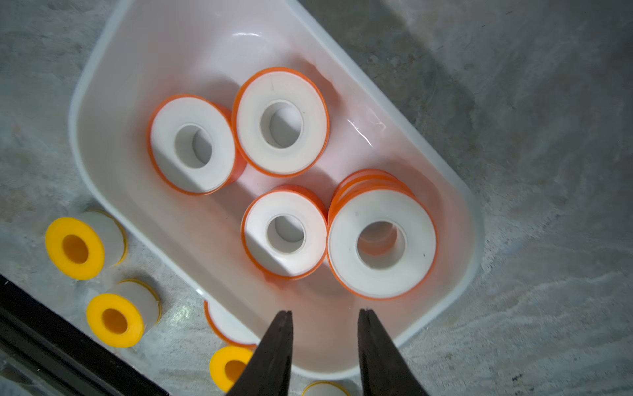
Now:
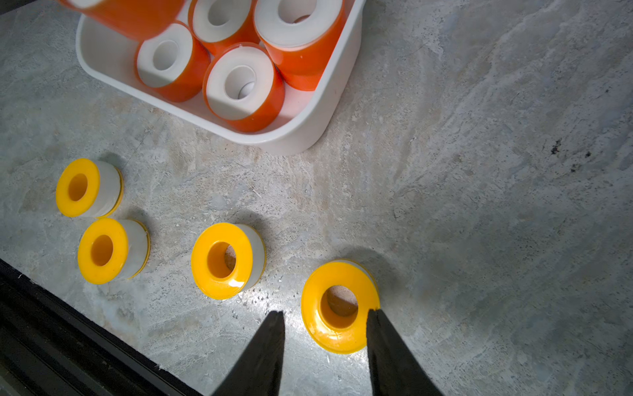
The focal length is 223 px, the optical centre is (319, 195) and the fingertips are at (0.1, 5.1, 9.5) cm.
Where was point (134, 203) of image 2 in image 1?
[141, 266]
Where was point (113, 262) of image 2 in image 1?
[130, 333]
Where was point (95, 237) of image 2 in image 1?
[104, 308]
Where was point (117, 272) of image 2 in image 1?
[135, 341]
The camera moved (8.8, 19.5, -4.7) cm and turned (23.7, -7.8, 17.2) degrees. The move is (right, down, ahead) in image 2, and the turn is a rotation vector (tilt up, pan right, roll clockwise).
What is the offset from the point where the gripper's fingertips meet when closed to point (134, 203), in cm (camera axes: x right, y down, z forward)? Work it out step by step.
Same point in image 1: (141, 266)
Lens distortion: small
With the camera's turn undone = (141, 266) rotated by (-23.7, 7.8, -17.2) degrees = (189, 437)
Shift in y = 437 - 203 = 234 px
Pixels from centre = 437 - 195 = 242 px
Depth = (focal length × move down - pixels from centre × move ahead) / shift = (223 × 19.5 - 242 × (-4.7)) / 234 = (4348.5 - (-1137.4)) / 234 = 5485.9 / 234 = 23.4 cm
Right of the camera ≈ -19.6 cm
Down from the camera ≈ 0.8 cm
Offset = (right, down, depth) - fingertips = (-19.6, 0.8, 23.4) - (0.1, 5.1, 9.5) = (-19.7, -4.3, 13.9) cm
Between the fingers? no
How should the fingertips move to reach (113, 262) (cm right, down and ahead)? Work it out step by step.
Same point in image 1: (130, 333)
Lens distortion: small
With the camera's turn undone = (130, 333) rotated by (-23.7, 7.8, -17.2) degrees = (177, 566)
Shift in y = 566 - 262 = 304 px
Pixels from centre = 566 - 195 = 371 px
Depth = (focal length × move down - pixels from centre × move ahead) / shift = (223 × 19.5 - 371 × (-4.7)) / 304 = (4348.5 - (-1743.7)) / 304 = 6092.2 / 304 = 20.0 cm
Right of the camera ≈ -18.6 cm
Down from the camera ≈ 5.6 cm
Offset = (right, down, depth) - fingertips = (-18.6, 5.6, 20.0) - (0.1, 5.1, 9.5) = (-18.7, 0.5, 10.5) cm
Between the fingers? no
